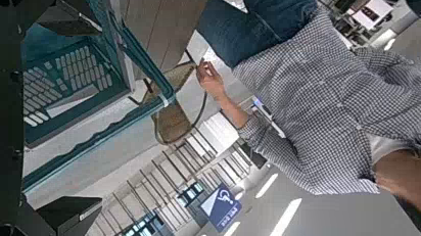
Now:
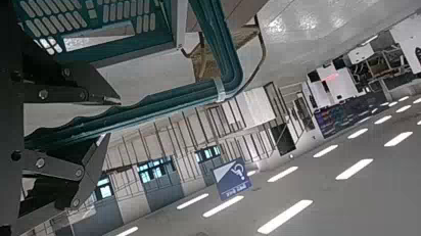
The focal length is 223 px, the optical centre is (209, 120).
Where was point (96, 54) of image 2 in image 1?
[75, 113]
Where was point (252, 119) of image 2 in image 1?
[221, 143]
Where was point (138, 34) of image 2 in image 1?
[101, 91]
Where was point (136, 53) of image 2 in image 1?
[104, 104]
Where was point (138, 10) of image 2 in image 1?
[96, 75]
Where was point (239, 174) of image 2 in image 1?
[227, 199]
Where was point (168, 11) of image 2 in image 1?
[118, 69]
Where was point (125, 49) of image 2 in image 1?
[95, 103]
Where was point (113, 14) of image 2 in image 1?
[79, 83]
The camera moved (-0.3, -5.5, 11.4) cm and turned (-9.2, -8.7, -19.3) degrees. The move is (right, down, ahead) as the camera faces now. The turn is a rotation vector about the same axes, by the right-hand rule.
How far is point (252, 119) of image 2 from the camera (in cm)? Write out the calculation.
Match in image 1: (221, 143)
Lens distortion: small
Without the rotation = (221, 143) rotated by (9.2, 8.7, 19.3) degrees = (252, 116)
Parallax in y = 116 - 119 = -3 px, too small to triangulate
Depth: about 491.3 cm
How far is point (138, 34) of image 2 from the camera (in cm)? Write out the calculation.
Match in image 1: (101, 91)
Lens distortion: small
Without the rotation = (101, 91) rotated by (9.2, 8.7, 19.3) degrees = (157, 28)
Parallax in x = 157 - 138 = 19 px
Pixels from centre = 157 - 209 = -52 px
Depth = (focal length * move right - pixels from centre * move ahead) / parallax = (223 * (-0.3) - (-52) * 11.4) / 19 = (-66.9 - (-592.8)) / 19 = 525.9 / 19 = 27.7 cm
